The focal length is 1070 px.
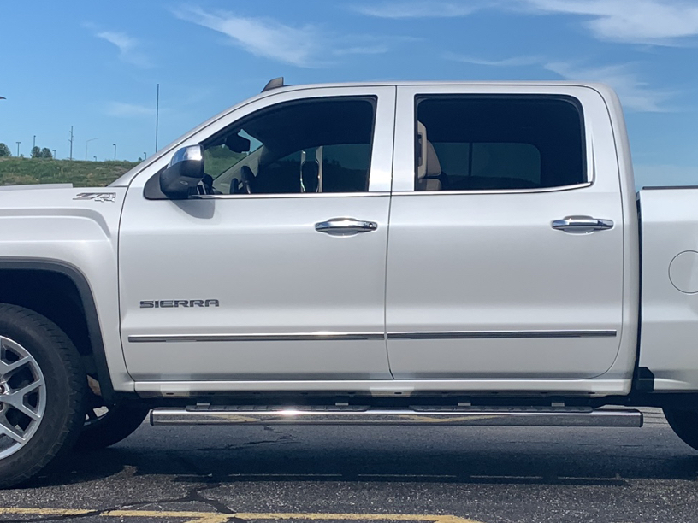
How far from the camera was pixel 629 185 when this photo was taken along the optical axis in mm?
5332

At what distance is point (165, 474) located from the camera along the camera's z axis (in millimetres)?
5997

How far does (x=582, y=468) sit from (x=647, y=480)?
0.47m

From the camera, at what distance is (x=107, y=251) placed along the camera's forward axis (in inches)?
216

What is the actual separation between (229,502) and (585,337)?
1911mm

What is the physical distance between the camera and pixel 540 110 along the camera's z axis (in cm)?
569

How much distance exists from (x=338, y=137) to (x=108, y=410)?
2.34m

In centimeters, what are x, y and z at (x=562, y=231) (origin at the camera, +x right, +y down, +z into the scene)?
(105, -15, 522)

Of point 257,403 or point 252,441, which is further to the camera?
point 252,441

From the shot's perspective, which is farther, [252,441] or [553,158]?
[252,441]

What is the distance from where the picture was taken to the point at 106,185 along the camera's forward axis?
5.66 meters

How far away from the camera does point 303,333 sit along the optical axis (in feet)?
17.5

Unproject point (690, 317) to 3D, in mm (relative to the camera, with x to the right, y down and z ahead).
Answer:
(1693, 277, 5202)

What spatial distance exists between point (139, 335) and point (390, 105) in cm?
175

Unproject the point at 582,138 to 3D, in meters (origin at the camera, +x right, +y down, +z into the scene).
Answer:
(1.22, -0.65, 5.55)

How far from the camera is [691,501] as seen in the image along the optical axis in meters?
5.22

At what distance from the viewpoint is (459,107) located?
225 inches

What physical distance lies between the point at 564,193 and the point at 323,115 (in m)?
1.36

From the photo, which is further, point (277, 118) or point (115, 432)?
point (115, 432)

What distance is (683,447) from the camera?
710cm

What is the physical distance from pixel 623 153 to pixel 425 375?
5.02ft
